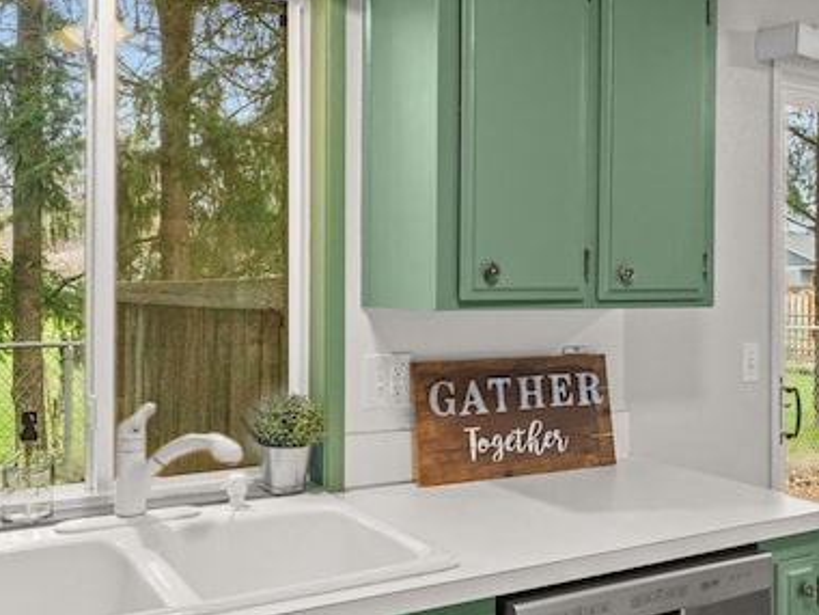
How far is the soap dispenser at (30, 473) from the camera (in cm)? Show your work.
Edge pixels: (28, 409), (25, 525)
True span ≈ 23.3 cm
Span in the image = √((28 − 25)² + (525 − 409)²) = 116 px
Focal length ≈ 950 px
Distance = focal length × true span / span in the image = 950 × 23.3 / 116 = 190.8 cm
